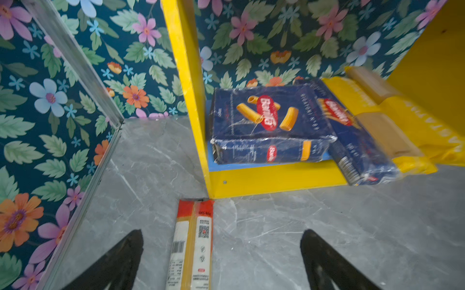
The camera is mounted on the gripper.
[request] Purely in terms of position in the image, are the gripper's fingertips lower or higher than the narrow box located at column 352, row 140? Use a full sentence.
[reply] The gripper's fingertips are lower in the image.
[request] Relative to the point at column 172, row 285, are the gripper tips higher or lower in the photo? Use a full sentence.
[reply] In the photo, the gripper tips appear higher than the point at column 172, row 285.
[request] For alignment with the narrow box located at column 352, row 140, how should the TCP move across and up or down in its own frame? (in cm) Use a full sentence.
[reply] To line the gripper up with the narrow box located at column 352, row 140 in its own frame, it should move 22.4 centimetres to the right and 2.7 centimetres down.
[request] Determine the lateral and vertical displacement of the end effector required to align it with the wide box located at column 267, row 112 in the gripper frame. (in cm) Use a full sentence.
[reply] For a straight-on approach to the wide box located at column 267, row 112, shift the end effector 8.2 centimetres to the right and 0.7 centimetres up.
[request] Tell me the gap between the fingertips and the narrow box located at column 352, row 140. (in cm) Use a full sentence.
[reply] Measured from the fingertips, the narrow box located at column 352, row 140 is 29.2 centimetres away.
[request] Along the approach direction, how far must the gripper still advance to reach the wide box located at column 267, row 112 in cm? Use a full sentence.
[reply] In the pointing direction, the distance still to close between the jaws and the wide box located at column 267, row 112 is 22.5 centimetres.
